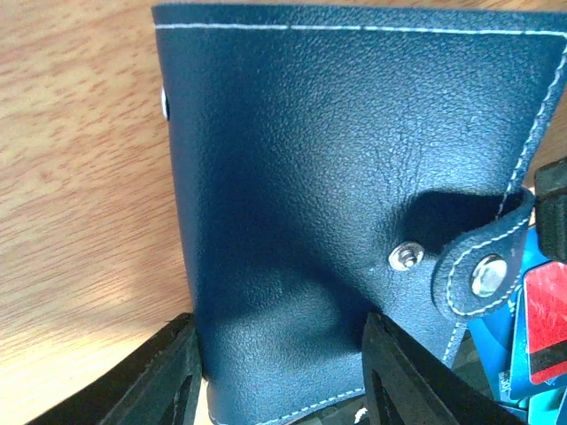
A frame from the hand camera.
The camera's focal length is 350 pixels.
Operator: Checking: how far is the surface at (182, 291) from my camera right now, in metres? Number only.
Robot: 0.093
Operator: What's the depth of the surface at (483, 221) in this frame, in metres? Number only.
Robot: 0.083
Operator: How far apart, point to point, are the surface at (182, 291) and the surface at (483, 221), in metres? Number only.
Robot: 0.078
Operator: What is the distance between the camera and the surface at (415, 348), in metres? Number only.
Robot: 0.072
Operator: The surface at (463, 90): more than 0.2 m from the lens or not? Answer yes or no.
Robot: no
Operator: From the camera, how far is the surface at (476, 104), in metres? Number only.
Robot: 0.067
